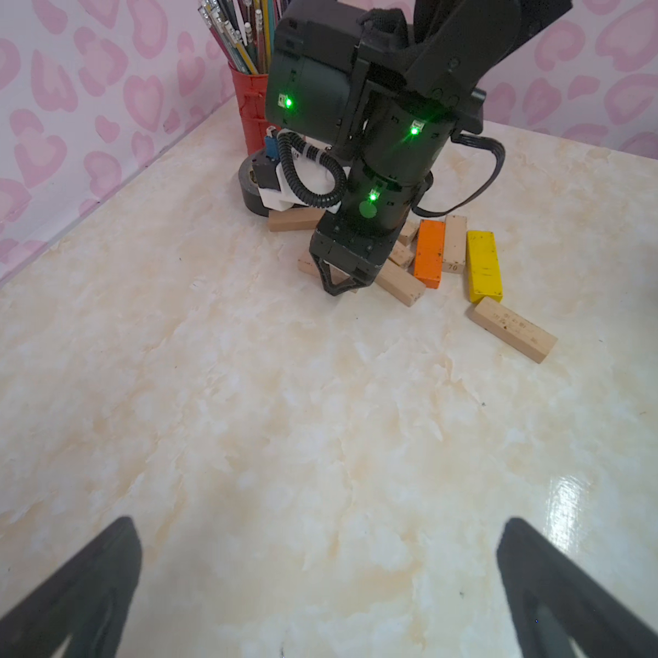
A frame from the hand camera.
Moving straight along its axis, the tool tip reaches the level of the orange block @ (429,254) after 13 inches.
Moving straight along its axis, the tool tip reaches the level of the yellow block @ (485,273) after 12 inches.
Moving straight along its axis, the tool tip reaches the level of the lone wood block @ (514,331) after 10 inches.
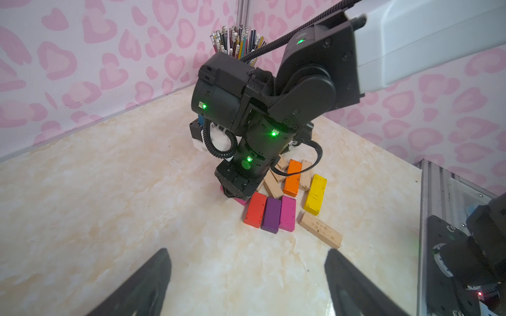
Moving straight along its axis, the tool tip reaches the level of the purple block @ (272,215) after 7 inches.
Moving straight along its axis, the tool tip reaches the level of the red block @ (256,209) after 8 inches.
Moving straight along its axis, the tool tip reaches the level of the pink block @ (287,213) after 8 inches.
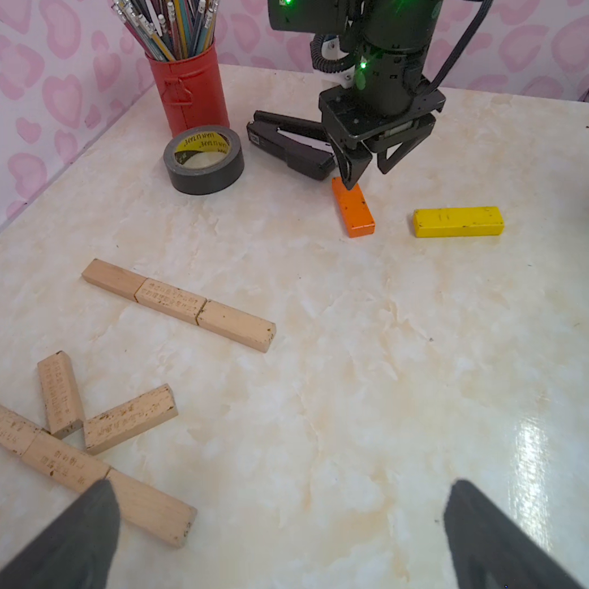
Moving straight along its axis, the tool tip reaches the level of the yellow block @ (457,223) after 13 inches.
